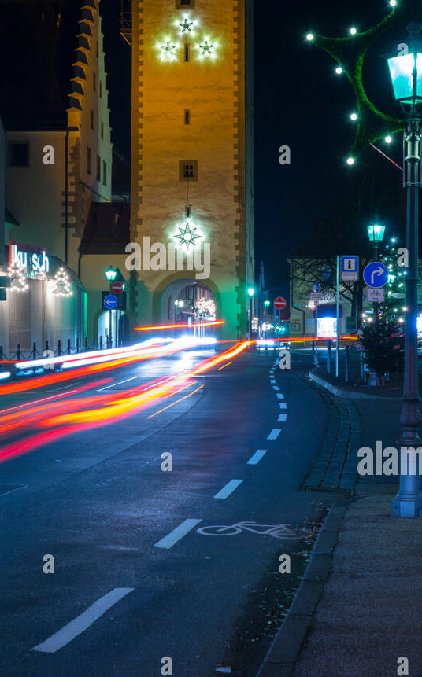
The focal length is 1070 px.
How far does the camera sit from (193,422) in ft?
70.0

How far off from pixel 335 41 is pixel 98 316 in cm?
5212

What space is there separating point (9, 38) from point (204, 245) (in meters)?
17.9

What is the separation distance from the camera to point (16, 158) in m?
62.3

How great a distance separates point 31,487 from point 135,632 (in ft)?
20.7

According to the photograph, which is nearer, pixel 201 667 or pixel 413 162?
pixel 201 667

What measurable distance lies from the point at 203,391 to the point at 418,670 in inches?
966

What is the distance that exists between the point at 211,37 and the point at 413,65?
53888 millimetres

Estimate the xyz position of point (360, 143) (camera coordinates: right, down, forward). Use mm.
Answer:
(1870, -2436, 13381)

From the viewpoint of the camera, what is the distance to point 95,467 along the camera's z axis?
14.6 metres

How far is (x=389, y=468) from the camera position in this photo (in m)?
14.2

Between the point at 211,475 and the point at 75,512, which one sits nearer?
the point at 75,512

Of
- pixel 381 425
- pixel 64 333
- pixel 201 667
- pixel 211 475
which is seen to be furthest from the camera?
pixel 64 333

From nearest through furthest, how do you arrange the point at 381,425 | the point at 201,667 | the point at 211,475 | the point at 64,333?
the point at 201,667, the point at 211,475, the point at 381,425, the point at 64,333

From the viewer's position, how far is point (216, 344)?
204 ft

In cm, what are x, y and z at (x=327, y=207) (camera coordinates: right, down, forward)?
(780, -878, 7170)

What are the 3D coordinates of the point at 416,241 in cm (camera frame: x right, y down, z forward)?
(211, -100, 1113)

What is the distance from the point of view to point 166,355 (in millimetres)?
55191

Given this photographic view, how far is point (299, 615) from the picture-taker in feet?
22.9

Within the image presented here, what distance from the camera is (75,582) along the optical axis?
8039mm

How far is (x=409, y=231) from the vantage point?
11.0 metres

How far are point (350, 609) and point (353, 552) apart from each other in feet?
5.96
